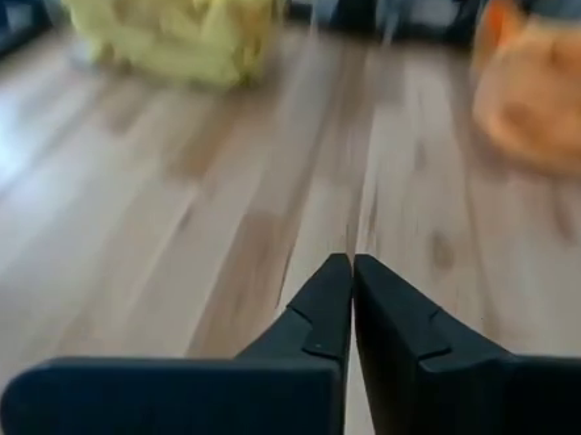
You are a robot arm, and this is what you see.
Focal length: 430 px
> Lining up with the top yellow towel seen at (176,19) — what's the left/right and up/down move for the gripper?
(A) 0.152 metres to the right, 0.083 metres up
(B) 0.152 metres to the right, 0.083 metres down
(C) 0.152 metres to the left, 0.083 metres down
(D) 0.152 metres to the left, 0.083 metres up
D
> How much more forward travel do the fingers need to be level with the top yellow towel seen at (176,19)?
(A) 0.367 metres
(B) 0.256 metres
A
